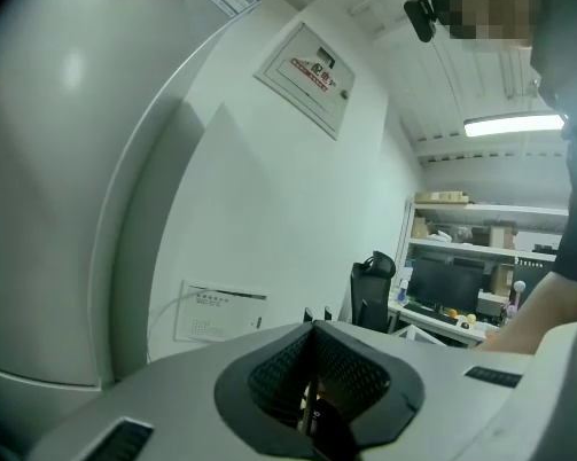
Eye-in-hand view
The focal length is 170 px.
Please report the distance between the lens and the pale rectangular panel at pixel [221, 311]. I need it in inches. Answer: Somewhere near 22.1 inches.
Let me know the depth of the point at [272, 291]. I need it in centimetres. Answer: Close to 67.8 centimetres.
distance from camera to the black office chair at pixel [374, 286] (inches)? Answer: The black office chair at pixel [374, 286] sits about 42.1 inches away.
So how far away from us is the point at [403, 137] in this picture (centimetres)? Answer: About 170.3 centimetres from the camera.
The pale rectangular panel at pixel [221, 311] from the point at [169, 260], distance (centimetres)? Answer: Roughly 24.0 centimetres.
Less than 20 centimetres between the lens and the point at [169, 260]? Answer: No.
